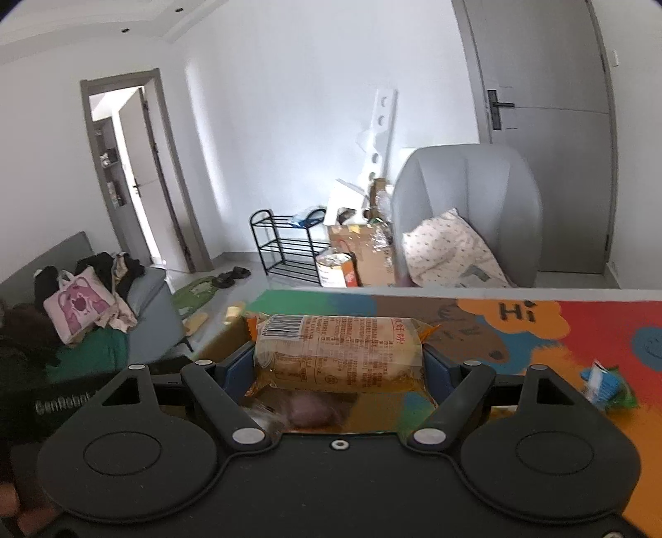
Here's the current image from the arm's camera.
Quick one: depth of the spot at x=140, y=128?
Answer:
2.28 m.
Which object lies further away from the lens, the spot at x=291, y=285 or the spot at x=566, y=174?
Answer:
The spot at x=291, y=285.
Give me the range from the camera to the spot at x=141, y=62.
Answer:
1.85 m.
